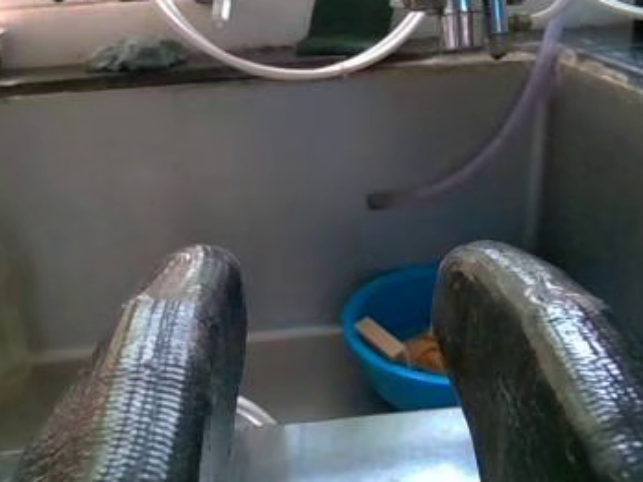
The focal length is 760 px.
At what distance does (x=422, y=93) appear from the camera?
0.565 meters

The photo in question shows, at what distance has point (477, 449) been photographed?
94 mm

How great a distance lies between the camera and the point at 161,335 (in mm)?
71

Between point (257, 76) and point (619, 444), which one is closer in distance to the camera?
point (619, 444)

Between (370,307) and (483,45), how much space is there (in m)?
0.259

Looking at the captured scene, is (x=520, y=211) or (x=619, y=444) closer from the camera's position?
(x=619, y=444)

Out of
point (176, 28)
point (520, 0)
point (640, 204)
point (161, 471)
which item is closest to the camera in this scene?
point (161, 471)

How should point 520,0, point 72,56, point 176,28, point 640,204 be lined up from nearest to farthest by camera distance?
point 520,0
point 640,204
point 176,28
point 72,56

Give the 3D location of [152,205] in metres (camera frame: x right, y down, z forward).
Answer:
(-0.134, -0.028, 0.571)

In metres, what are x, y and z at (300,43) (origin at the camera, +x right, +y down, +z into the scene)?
(-0.018, -0.155, 0.570)

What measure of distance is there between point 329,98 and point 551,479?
0.507 meters

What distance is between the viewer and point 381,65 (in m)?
0.554

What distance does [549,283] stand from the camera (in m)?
0.081

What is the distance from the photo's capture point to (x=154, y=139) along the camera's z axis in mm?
551

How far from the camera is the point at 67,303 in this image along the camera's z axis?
0.591 metres

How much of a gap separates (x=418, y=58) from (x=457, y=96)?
1.69 inches

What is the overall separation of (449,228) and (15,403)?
370 millimetres

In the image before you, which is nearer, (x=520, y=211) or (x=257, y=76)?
(x=257, y=76)

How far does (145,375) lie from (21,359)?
55.0 cm

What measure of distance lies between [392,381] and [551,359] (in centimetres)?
44.2

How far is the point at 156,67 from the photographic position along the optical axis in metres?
0.539

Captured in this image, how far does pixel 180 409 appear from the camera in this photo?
6.3cm

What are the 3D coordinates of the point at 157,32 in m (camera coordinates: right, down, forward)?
(-0.128, -0.162, 0.559)
